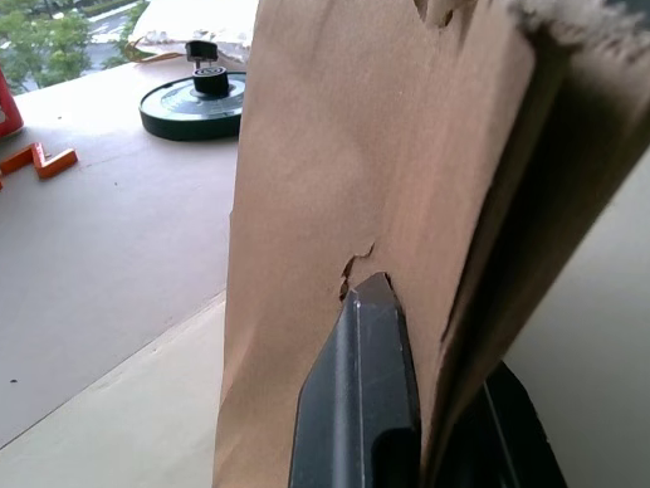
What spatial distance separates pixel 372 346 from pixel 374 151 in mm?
57

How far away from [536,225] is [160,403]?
0.470 feet

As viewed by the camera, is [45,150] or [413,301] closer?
[413,301]

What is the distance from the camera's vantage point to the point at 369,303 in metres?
0.07

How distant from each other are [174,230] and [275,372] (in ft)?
0.55

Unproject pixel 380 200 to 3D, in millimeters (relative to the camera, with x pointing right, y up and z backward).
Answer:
(12, 9, -107)

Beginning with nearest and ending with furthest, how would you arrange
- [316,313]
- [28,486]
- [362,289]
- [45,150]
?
[362,289] < [316,313] < [28,486] < [45,150]

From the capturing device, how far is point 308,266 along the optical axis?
123 millimetres

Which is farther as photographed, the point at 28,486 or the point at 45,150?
the point at 45,150

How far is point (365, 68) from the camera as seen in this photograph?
12.1 cm

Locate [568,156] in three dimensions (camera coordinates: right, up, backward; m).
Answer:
(0.029, 0.010, -0.057)

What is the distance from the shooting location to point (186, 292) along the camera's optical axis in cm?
22.4

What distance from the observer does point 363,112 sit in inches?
4.68

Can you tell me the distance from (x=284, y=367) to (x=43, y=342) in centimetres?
13.6

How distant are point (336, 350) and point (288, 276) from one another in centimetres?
6.3

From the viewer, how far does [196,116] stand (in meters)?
0.38

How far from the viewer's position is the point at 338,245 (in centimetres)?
11.6

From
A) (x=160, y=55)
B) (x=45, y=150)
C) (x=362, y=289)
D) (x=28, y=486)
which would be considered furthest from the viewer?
(x=160, y=55)

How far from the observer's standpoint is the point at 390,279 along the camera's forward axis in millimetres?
90

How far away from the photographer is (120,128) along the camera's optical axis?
16.40 inches

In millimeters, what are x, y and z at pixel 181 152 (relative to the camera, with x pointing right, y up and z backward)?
(-102, 65, -363)
